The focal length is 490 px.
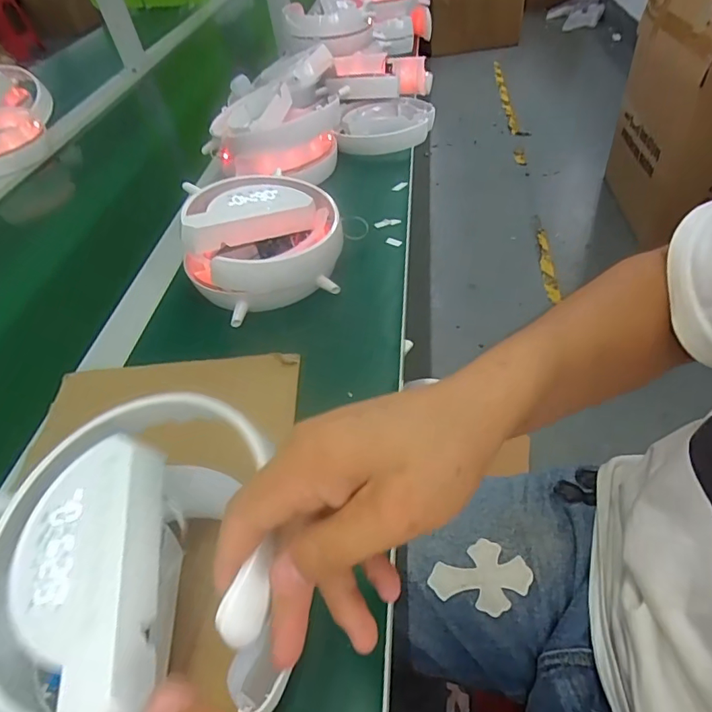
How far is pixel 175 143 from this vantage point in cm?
139.1

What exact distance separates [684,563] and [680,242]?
0.655ft

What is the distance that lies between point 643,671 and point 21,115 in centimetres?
110.1

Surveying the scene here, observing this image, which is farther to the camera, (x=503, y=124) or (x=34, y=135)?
(x=503, y=124)

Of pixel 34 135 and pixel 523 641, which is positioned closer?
pixel 523 641

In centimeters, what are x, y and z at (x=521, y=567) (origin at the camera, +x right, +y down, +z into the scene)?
(13.3, 16.9, 38.4)

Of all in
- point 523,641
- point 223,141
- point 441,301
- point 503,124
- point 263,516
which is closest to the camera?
point 263,516

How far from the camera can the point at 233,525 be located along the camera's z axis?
0.20 meters

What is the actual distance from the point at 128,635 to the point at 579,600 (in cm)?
31.3

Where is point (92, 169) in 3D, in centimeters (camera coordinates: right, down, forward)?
(-65.2, -46.3, 127.2)

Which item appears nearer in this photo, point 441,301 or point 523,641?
point 523,641

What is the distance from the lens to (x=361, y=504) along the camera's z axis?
0.19 metres

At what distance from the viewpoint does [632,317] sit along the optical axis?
0.948 feet

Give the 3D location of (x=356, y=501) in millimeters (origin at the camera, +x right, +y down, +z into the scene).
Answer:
(1, 56, 190)

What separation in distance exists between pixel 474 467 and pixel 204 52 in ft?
5.33

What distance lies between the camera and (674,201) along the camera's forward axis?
148.2 centimetres

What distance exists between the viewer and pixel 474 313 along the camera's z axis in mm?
1464

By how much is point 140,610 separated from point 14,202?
0.86 meters

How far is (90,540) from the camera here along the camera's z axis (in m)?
0.23

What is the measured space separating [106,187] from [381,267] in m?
1.11

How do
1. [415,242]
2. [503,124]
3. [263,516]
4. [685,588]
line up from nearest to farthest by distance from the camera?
[263,516]
[685,588]
[415,242]
[503,124]

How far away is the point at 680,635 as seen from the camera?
0.908 ft

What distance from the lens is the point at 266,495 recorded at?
0.633ft
